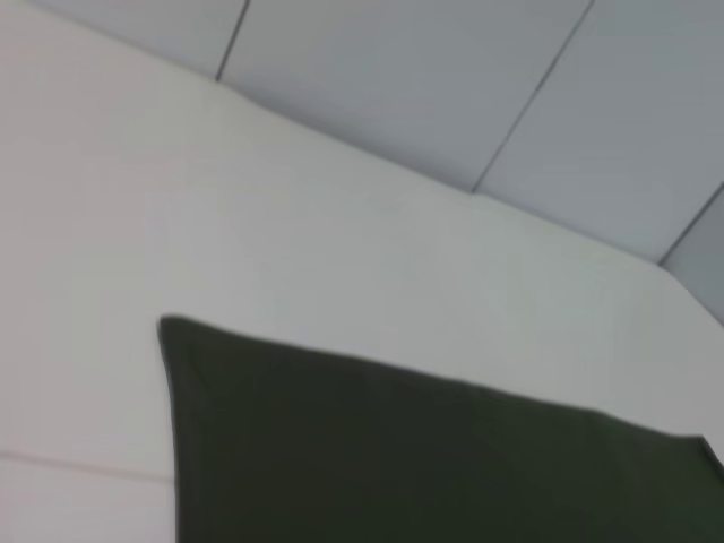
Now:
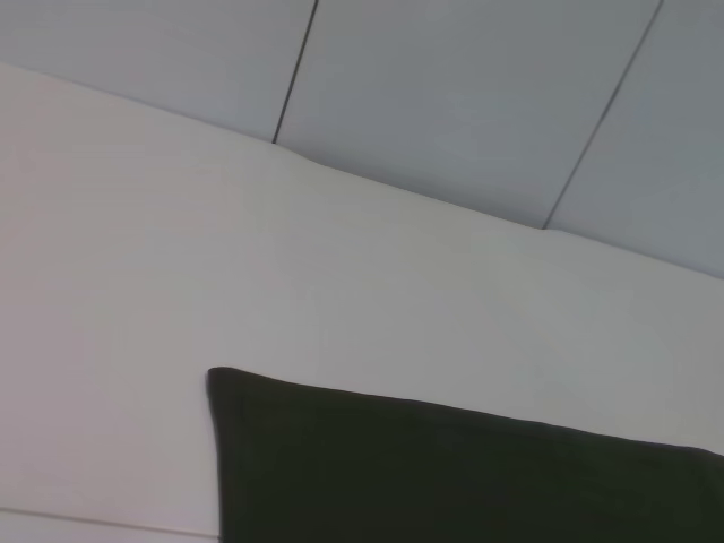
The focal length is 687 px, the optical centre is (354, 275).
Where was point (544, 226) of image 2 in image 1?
[473, 190]
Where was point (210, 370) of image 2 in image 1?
[162, 317]
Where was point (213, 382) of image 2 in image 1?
[165, 330]
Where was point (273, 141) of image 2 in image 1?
[217, 78]
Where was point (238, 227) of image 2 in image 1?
[183, 169]
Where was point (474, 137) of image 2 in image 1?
[417, 96]
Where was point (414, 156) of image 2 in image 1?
[358, 109]
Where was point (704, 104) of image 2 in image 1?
[632, 88]
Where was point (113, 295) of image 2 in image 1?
[61, 234]
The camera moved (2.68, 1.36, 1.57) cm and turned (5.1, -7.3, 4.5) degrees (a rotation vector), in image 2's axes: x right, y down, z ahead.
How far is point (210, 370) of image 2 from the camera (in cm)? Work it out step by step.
In image 1: (162, 317)
Lens distortion: small
Without the rotation = (162, 317) rotated by (-5.1, 7.3, -4.5) degrees = (258, 388)
Disparity in x = 258 − 210 = 48 px
Pixels from centre = 258 − 354 = -96 px
Depth = (focal length × move right − pixels from centre × move ahead) / disparity = (687 × 2.68 − (-96) × 1.57) / 48 = (1841.16 − (-150.72)) / 48 = 1991.88 / 48 = 41.5 cm
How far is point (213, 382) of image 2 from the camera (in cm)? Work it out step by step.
In image 1: (165, 330)
Lens distortion: small
Without the rotation = (165, 330) rotated by (-5.1, 7.3, -4.5) degrees = (262, 401)
Disparity in x = 262 − 213 = 49 px
Pixels from centre = 262 − 354 = -92 px
Depth = (focal length × move right − pixels from centre × move ahead) / disparity = (687 × 2.68 − (-92) × 1.57) / 49 = (1841.16 − (-144.44)) / 49 = 1985.6 / 49 = 40.5 cm
